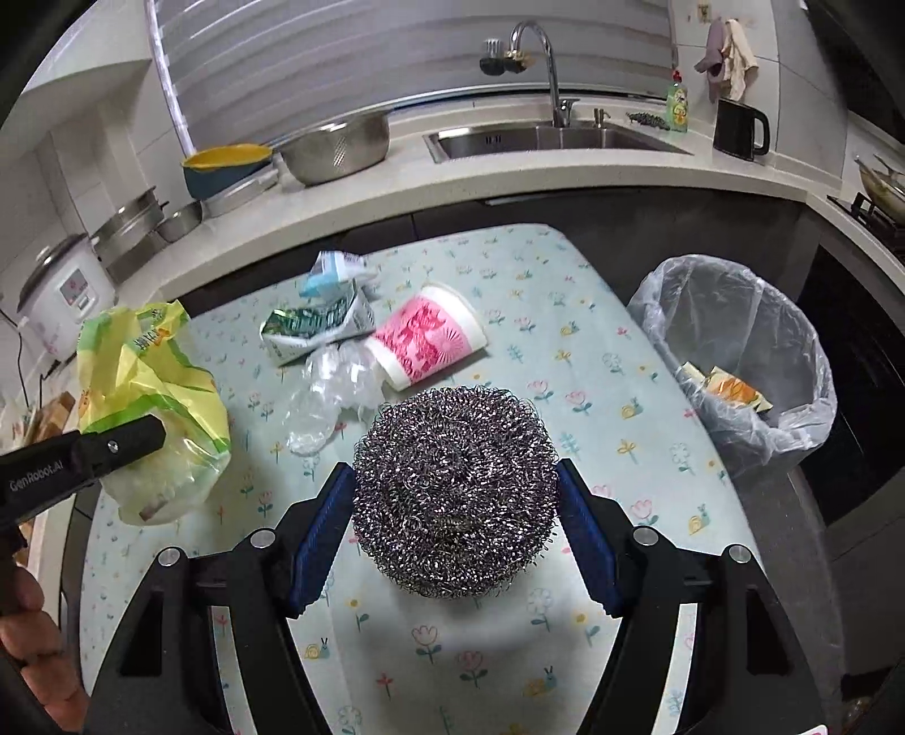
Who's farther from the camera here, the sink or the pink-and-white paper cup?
the sink
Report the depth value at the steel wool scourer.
10.6 cm
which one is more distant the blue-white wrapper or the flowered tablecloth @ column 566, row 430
the blue-white wrapper
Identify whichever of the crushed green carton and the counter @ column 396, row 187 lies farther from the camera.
the counter
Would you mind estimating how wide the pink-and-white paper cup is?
8.6 cm
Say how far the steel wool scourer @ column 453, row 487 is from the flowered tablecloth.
15.5 cm
